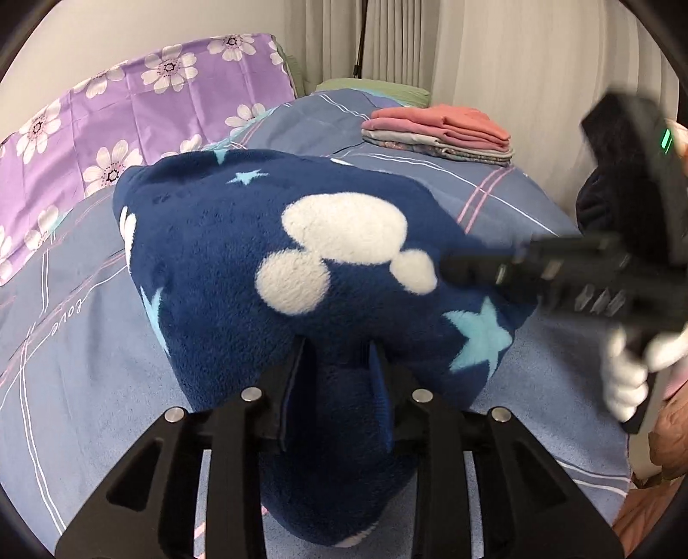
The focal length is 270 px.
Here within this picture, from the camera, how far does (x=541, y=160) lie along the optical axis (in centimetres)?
72.5

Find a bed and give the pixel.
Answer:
(86, 387)

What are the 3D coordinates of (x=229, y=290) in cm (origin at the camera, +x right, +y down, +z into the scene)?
(-4.9, 0.4, 10.9)

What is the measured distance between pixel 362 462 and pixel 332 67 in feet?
4.95

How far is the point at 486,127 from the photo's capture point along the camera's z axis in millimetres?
377

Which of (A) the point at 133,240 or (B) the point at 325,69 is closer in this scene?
(A) the point at 133,240

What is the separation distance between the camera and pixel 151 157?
0.66 metres

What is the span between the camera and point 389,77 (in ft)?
2.99

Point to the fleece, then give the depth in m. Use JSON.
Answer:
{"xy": [267, 267], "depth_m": 0.115}

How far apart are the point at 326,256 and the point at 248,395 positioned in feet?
0.23

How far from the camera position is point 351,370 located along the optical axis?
10.7 cm

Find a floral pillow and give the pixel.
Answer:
(142, 99)

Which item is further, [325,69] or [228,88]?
[325,69]

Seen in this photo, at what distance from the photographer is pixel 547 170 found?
728mm

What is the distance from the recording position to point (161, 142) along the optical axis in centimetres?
67.4

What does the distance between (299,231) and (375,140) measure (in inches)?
20.47

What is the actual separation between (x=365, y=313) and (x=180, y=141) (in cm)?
98.4

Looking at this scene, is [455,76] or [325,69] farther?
[325,69]

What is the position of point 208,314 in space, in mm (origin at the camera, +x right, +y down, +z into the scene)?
(-58, 15, 105)

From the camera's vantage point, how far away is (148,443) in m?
0.05
